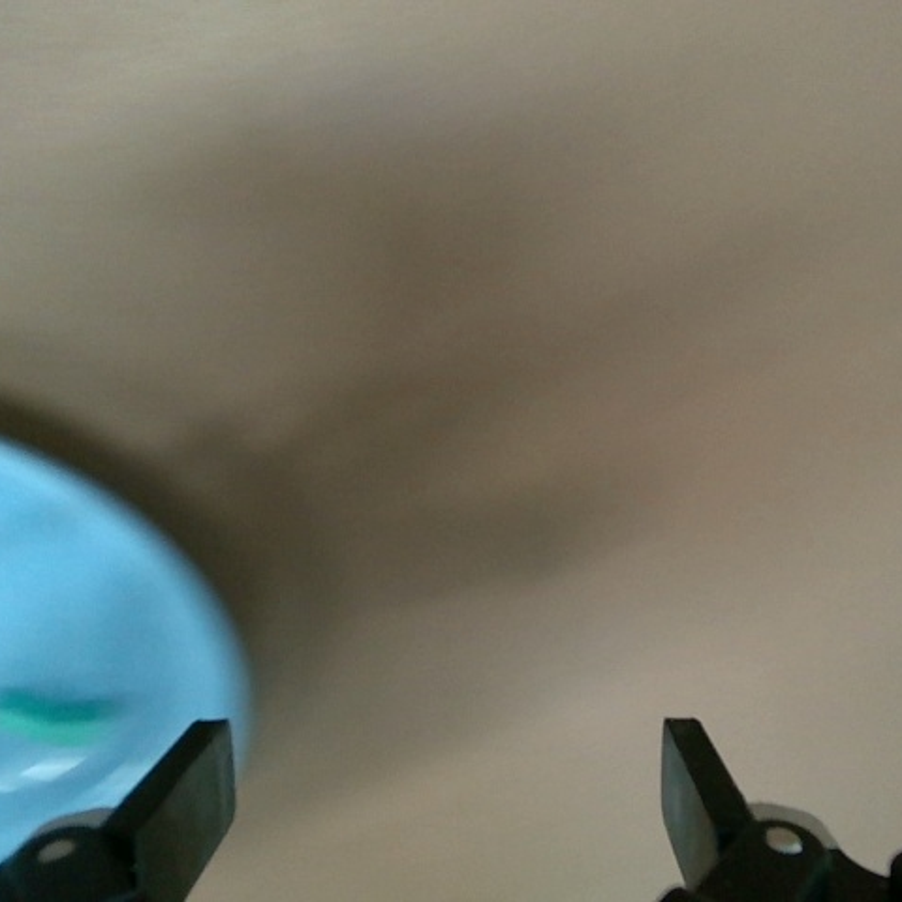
Tell me the gap between the fingertips and the blue plate near 62,643. Answer in cm. Round it. Just the number.
Answer:
13
